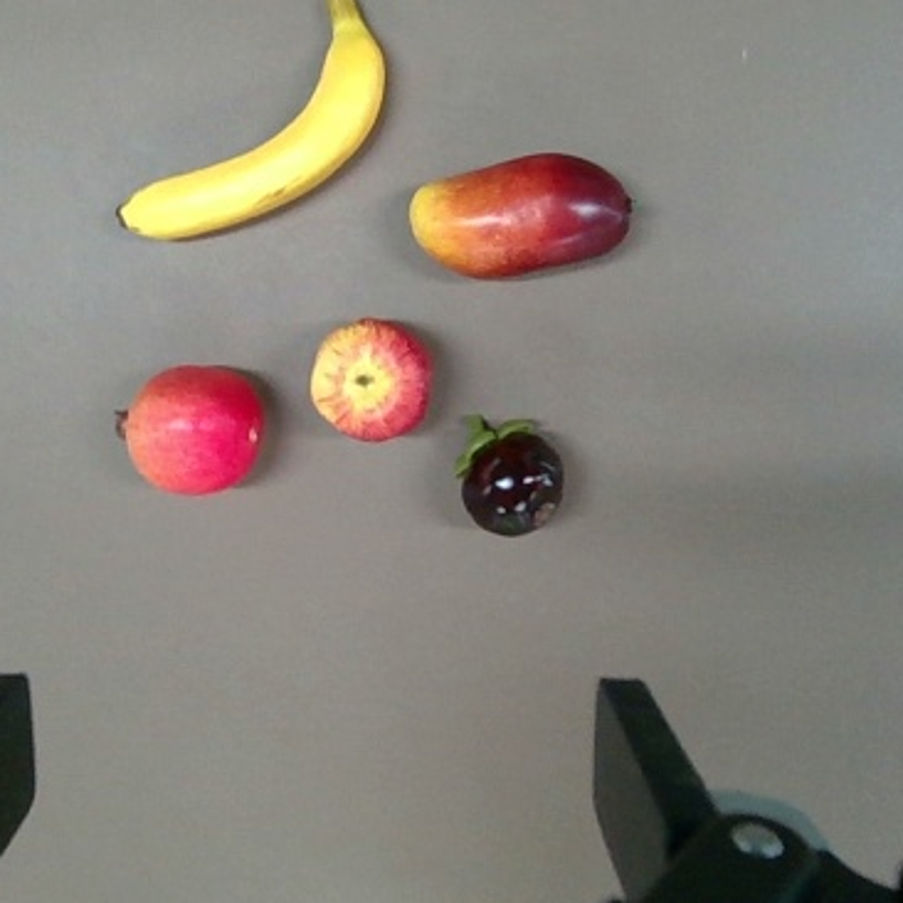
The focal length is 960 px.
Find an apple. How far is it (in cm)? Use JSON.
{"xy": [373, 361], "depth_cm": 52.8}
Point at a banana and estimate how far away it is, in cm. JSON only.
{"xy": [203, 201], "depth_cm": 55.9}
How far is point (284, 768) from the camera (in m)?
0.62
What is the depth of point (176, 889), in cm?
64.0
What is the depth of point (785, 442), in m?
0.57
